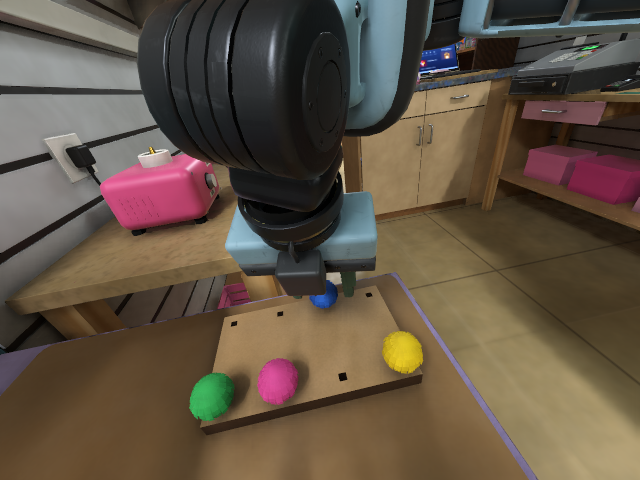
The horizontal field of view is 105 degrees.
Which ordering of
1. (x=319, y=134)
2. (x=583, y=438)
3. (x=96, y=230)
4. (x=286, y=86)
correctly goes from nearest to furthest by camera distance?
(x=286, y=86) < (x=319, y=134) < (x=96, y=230) < (x=583, y=438)

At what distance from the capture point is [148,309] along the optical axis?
63.9 cm

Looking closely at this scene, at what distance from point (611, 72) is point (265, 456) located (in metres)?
2.109

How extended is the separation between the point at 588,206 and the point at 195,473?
2006mm

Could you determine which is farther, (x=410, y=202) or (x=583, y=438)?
(x=410, y=202)

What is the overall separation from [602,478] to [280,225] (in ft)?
3.997

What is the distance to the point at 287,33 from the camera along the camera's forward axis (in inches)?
2.86

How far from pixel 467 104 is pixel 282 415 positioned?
215.7cm

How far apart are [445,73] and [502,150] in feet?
2.290

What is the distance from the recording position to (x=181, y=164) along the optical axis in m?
0.450

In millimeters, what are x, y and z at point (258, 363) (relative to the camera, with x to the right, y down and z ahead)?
(-61, 122, 243)

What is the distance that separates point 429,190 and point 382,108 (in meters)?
2.074

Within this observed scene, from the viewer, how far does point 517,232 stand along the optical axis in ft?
5.721

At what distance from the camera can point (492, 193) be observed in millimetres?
1973

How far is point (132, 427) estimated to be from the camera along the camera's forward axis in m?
0.222

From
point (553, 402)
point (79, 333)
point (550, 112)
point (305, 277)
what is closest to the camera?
point (305, 277)

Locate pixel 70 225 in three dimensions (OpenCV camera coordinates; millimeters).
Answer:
(-475, -28, 467)

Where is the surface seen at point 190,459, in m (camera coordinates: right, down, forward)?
(-0.104, 0.175, 0.196)

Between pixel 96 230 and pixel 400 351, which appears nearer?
pixel 400 351

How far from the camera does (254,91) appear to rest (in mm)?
78

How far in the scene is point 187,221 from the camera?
502 millimetres

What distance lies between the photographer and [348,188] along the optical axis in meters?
2.327

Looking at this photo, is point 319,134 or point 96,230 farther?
point 96,230
